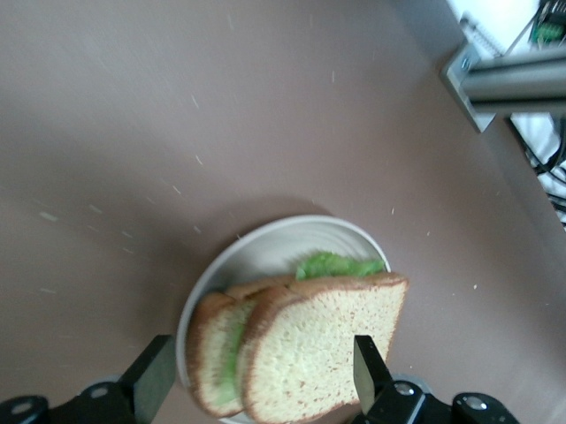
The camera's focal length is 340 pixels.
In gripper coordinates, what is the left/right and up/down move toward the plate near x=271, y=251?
The gripper should go 0.001 meters to the left and 0.022 meters up.
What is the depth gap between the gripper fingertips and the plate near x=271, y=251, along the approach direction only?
The plate near x=271, y=251: 0.122 meters.
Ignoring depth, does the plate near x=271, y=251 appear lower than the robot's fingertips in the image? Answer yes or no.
No.
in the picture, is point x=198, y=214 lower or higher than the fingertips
In the picture, point x=198, y=214 appears higher than the fingertips.
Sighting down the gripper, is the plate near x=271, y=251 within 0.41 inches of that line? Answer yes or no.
no
